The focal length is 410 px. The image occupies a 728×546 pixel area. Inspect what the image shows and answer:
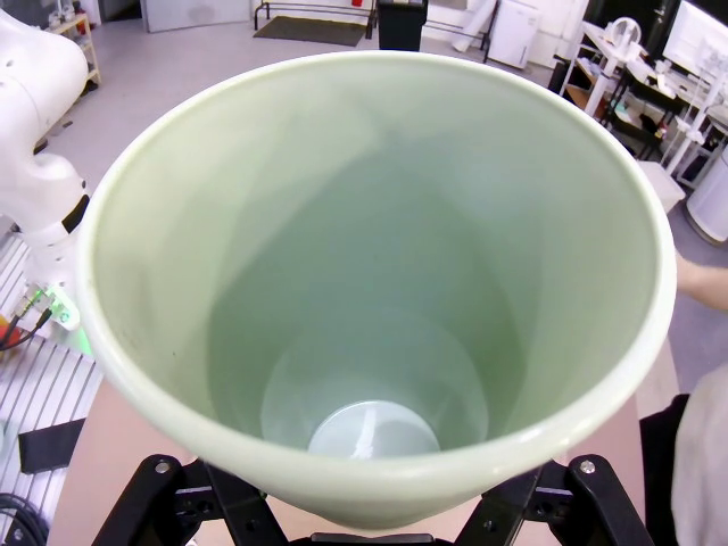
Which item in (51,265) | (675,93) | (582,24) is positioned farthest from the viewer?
(582,24)

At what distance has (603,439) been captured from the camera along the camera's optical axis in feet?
1.199

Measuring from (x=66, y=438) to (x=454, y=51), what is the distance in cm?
375.6

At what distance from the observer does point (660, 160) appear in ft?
6.887

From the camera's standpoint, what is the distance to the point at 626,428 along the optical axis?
0.375 metres

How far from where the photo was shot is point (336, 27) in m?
3.166

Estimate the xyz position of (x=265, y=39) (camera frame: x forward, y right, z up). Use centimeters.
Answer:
(291.2, -85.2, 200.0)

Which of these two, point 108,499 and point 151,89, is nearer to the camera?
point 108,499

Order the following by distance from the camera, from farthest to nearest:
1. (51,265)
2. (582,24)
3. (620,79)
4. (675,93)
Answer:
(582,24), (620,79), (675,93), (51,265)

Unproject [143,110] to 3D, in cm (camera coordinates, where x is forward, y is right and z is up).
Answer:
(215.4, -140.6, 107.2)

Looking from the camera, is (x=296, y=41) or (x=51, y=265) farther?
(x=296, y=41)

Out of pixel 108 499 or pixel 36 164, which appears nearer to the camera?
pixel 108 499

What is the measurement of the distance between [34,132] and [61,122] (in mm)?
2619

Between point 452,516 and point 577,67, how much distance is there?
3120 mm

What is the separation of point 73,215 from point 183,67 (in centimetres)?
276.8

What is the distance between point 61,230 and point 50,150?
2.289 meters

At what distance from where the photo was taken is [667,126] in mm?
1921

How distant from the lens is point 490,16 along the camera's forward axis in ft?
9.439

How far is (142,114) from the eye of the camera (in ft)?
7.006

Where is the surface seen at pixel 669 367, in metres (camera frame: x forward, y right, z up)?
(1.402, 1.275, -0.362)

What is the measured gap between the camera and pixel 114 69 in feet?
8.343

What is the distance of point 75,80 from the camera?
372 millimetres

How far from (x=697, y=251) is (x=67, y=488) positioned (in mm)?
2838
